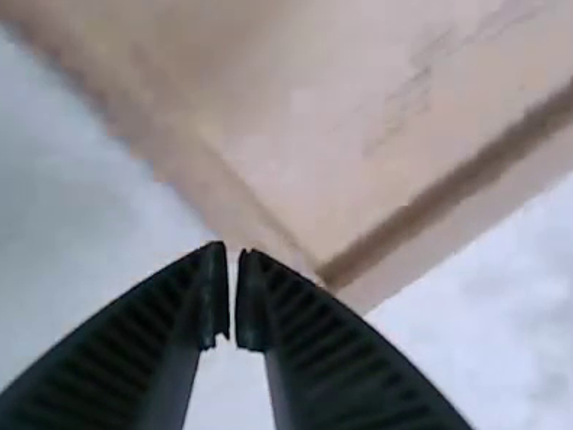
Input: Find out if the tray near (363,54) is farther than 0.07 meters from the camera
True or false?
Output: True
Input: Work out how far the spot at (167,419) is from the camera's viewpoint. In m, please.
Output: I'd estimate 0.102 meters.
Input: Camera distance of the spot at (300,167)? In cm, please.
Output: It's roughly 15.6 centimeters from the lens.
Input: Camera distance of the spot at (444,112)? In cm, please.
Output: Its depth is about 15.3 centimeters.
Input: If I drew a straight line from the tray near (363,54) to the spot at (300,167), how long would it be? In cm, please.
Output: Roughly 3.0 centimeters.
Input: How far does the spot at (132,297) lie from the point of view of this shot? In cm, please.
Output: Estimated at 11.1 centimeters.
